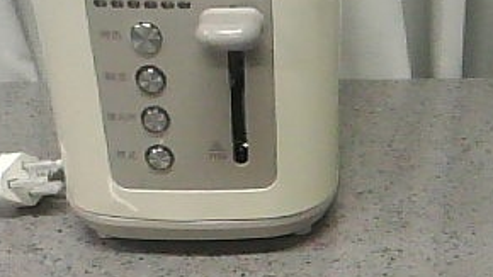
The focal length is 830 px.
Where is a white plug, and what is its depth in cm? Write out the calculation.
Position in the image: (19, 179)
Opposite edges: (21, 153), (21, 206)
Apparent size = 206 − 153 = 53 px
Actual size ≈ 3.0 cm
Distance = focal length × actual size ÷ apparent size = 830 × 3.0 ÷ 53 = 47.0 cm
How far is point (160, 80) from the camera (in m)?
0.39
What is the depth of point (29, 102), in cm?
62.3
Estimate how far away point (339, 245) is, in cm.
46.4
